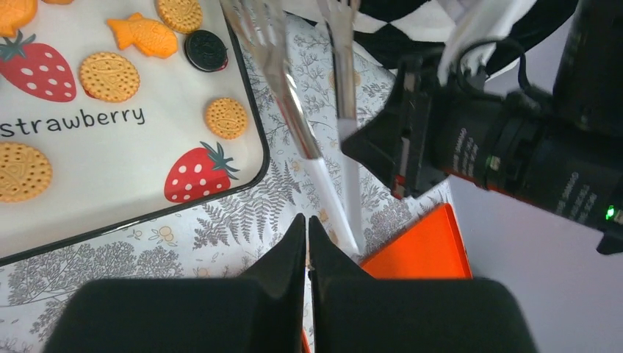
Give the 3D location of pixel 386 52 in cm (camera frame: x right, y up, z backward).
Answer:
(11.2, 19.5, -48.3)

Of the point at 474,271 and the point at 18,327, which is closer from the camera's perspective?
the point at 18,327

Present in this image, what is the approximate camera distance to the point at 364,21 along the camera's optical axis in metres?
0.387

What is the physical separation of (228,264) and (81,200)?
0.157 metres

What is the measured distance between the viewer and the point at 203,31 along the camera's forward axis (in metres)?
0.353

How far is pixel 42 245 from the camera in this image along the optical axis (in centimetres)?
26.0

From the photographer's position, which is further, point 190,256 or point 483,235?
point 483,235

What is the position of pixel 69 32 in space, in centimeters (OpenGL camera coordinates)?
(-22.4, 13.5, -28.7)

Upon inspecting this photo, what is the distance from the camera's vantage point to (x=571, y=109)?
13.8 centimetres

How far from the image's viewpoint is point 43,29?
10.86 inches

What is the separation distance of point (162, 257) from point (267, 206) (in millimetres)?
131

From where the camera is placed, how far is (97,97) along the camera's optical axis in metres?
0.291

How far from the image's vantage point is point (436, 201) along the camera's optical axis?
63.0 centimetres

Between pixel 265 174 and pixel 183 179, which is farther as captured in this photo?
pixel 265 174

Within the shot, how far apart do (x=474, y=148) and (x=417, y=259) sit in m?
0.427

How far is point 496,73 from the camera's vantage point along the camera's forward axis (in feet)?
1.904

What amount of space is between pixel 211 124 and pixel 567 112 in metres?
0.310

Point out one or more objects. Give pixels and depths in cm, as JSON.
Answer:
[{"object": "cookies", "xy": [109, 76], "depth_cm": 29.3}, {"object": "fish cookie", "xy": [143, 34], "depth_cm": 31.2}, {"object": "black cookie", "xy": [206, 49], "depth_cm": 35.4}]
